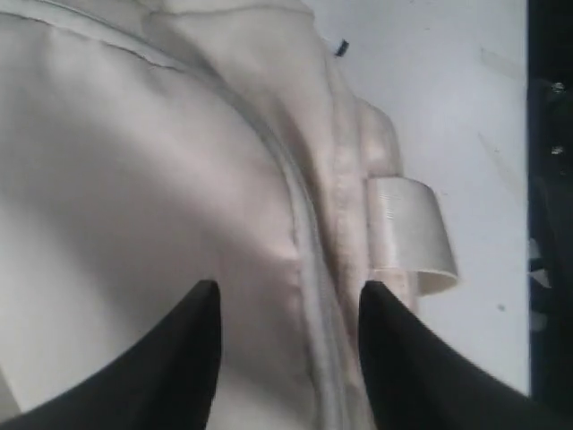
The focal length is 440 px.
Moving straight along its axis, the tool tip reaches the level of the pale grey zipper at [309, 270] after 42 millimetres.
